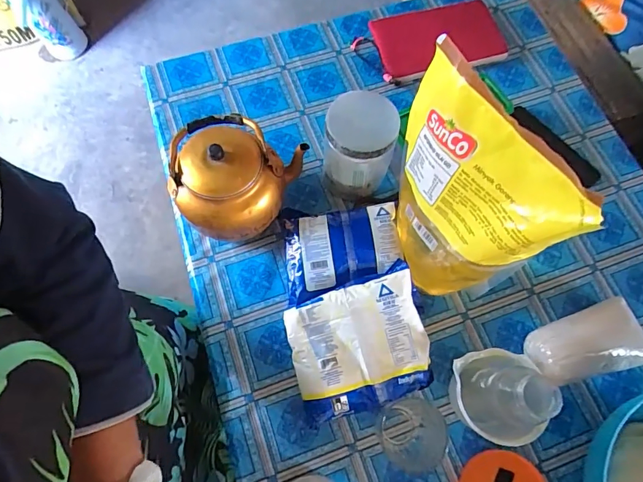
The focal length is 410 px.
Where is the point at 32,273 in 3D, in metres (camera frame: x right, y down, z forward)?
(-0.187, 0.021, 0.267)

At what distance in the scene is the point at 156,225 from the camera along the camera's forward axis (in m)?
1.30

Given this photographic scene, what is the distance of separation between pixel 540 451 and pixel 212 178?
508mm

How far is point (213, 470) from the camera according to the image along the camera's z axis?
1.983ft

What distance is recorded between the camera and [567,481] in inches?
18.87

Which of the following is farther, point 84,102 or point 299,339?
point 84,102

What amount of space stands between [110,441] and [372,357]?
0.29 metres

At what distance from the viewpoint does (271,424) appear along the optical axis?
1.640ft

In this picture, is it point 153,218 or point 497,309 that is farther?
point 153,218

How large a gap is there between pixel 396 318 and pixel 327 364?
3.79 inches

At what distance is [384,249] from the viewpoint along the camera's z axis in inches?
20.37

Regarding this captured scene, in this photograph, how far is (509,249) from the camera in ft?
1.25

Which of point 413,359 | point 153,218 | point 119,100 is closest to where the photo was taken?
point 413,359

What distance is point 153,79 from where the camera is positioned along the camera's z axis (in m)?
0.68

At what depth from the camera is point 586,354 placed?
480 mm

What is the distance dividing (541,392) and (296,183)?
0.40 m

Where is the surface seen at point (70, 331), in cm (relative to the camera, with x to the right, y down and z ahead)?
(-16.6, 6.0, 27.3)

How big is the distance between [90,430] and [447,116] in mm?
372

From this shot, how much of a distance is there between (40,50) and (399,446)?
1778 mm

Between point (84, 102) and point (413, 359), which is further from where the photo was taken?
point (84, 102)

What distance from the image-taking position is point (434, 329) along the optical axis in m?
0.54

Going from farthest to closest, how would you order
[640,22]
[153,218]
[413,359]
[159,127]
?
1. [153,218]
2. [640,22]
3. [159,127]
4. [413,359]

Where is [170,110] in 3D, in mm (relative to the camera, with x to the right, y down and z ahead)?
(-239, -208, 655)
